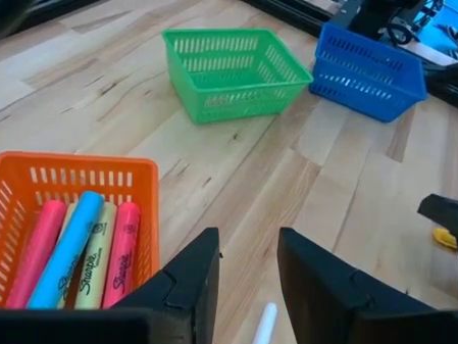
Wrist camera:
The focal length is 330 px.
What's the left-right and up-down distance between where the gripper is pointing and the pink marker at (40, 248)? Round it.
=> 14 cm left; 7 cm down
Which way to the orange bin at (33, 178) from the tool tip, left or right?
=> left
what sideways move puts the gripper in line with the yellow marker at (97, 254)? Round it.
=> 10 cm left
For this image, determine the depth of the pink marker at (40, 248). Round it.
=> ~24 cm
Give me the range from the camera to the orange bin at (33, 178). Round it.
=> ~25 cm
